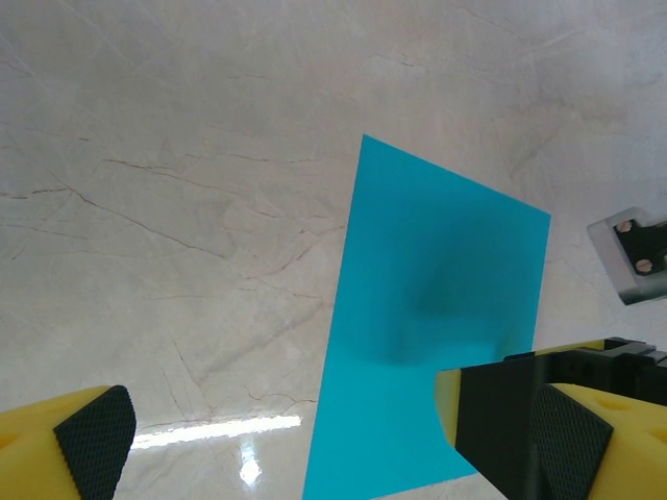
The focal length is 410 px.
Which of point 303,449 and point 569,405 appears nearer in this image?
point 569,405

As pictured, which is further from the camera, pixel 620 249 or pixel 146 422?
pixel 620 249

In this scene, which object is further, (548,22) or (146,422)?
(548,22)

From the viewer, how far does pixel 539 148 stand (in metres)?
0.298

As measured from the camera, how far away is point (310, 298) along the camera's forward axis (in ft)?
0.631

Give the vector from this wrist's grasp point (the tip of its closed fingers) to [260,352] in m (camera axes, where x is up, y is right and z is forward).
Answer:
(-0.009, -0.030, 0.086)

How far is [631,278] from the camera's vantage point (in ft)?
0.599

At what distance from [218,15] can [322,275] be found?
0.387 ft

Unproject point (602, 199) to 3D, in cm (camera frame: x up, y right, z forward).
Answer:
(4.7, 24.7, 36.3)

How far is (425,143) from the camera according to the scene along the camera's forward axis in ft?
0.756

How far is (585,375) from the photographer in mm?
151

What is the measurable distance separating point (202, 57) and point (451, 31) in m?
0.154

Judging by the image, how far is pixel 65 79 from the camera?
0.437ft

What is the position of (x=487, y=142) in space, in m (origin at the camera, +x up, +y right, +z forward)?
(0.070, 0.103, 0.262)

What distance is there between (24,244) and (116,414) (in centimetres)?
7.7

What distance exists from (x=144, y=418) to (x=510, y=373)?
144 mm

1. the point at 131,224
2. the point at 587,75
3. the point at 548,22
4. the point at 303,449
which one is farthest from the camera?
the point at 587,75

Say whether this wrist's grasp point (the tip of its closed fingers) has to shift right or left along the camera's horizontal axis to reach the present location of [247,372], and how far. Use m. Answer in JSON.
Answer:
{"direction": "left", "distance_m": 0.035}

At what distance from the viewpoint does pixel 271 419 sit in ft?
0.606

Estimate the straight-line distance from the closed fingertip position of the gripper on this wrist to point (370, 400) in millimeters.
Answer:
135

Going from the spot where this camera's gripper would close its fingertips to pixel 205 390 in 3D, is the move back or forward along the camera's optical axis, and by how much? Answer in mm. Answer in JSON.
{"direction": "forward", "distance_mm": 74}

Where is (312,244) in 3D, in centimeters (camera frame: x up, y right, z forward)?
(0.3, -0.7, 19.1)

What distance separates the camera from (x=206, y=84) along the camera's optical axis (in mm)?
159

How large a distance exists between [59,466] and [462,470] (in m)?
0.263

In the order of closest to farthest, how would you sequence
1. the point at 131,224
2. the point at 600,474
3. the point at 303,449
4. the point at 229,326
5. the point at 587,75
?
the point at 600,474, the point at 131,224, the point at 229,326, the point at 303,449, the point at 587,75

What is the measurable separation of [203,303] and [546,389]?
0.124 meters

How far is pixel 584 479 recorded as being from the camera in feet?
0.248
